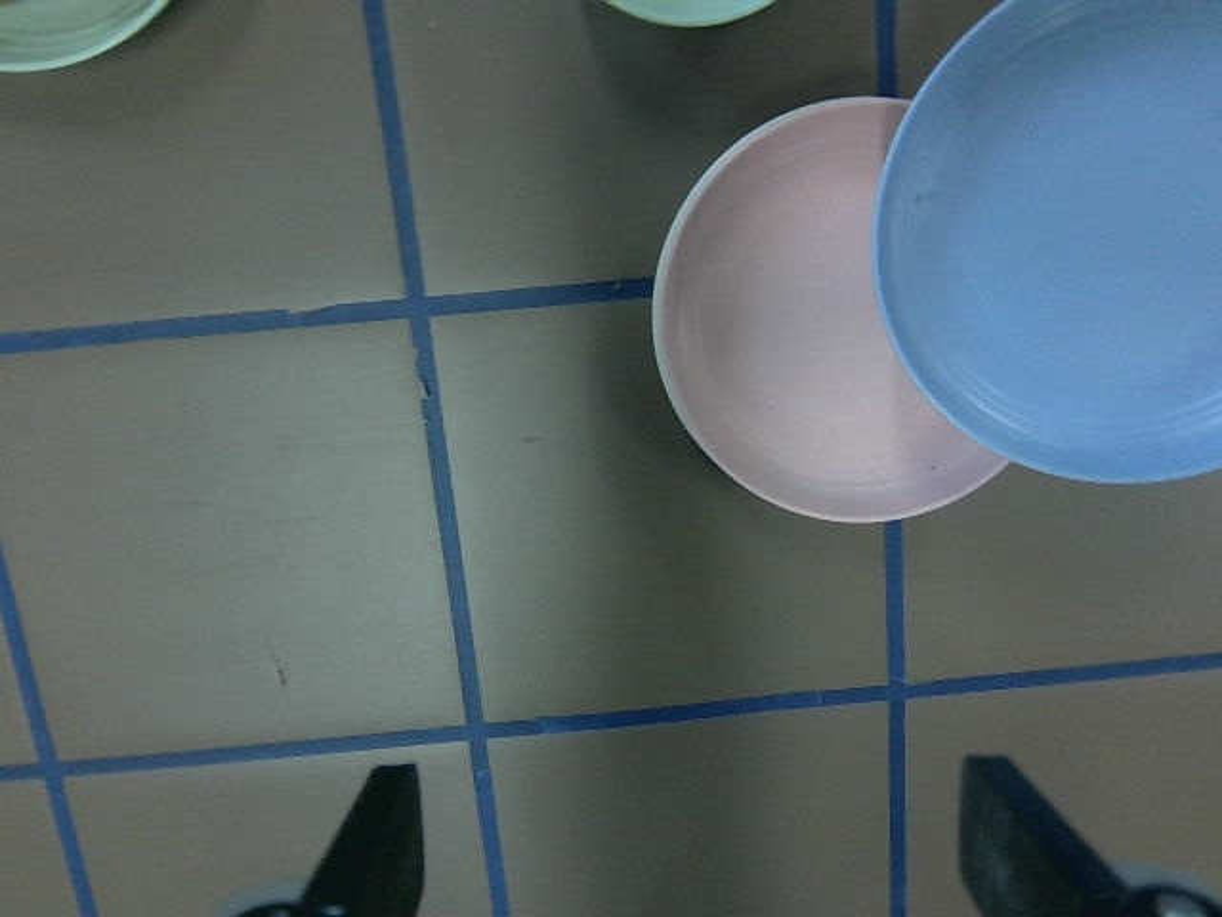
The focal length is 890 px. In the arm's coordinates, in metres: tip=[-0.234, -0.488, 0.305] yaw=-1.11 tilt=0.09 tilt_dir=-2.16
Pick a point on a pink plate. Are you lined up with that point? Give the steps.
Pink plate: pixel (787, 381)
Going straight down, the gripper lands at: (617, 459)
Gap right in the picture ≈ 0.089 m
Gap up in the picture ≈ 0.040 m
Picture right, in the arm's axes = (cos(yaw), sin(yaw)) = (cos(-1.11), sin(-1.11)) = (0.445, -0.896)
Picture up, in the arm's axes = (-sin(yaw), cos(yaw)) = (0.896, 0.445)
Move = gap right × picture right + gap up × picture up = 0.089 × (0.445, -0.896) + 0.040 × (0.896, 0.445) = (0.075, -0.062) m
Target = tip + move = (-0.234, -0.488) + (0.075, -0.062) = (-0.159, -0.550) m
Distance to move = √(0.075² + (-0.062)²) = 0.097 m
Lined up (within 0.02 m)? 0.097 ≥ 0.02, so no
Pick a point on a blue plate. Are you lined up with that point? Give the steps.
Blue plate: pixel (1051, 220)
Going straight down, the gripper lands at: (617, 459)
Gap right in the picture ≈ 0.189 m
Gap up in the picture ≈ 0.114 m
Picture right, in the arm's axes = (cos(yaw), sin(yaw)) = (cos(-1.11), sin(-1.11)) = (0.445, -0.896)
Picture up, in the arm's axes = (-sin(yaw), cos(yaw)) = (0.896, 0.445)
Move = gap right × picture right + gap up × picture up = 0.189 × (0.445, -0.896) + 0.114 × (0.896, 0.445) = (0.186, -0.119) m
Target = tip + move = (-0.234, -0.488) + (0.186, -0.119) = (-0.048, -0.607) m
Distance to move = √(0.186² + (-0.119)²) = 0.221 m
Lined up (within 0.02 m)? 0.221 ≥ 0.02, so no
